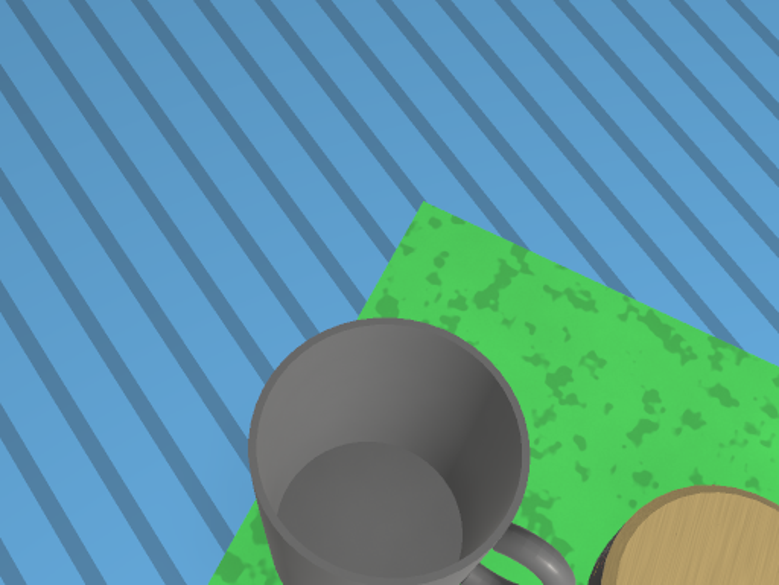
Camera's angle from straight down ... 27 degrees
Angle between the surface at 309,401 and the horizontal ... 86 degrees
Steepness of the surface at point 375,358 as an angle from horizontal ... 87 degrees
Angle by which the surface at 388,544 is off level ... 0 degrees
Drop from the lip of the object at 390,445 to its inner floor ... 9 centimeters
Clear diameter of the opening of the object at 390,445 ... 8 centimeters
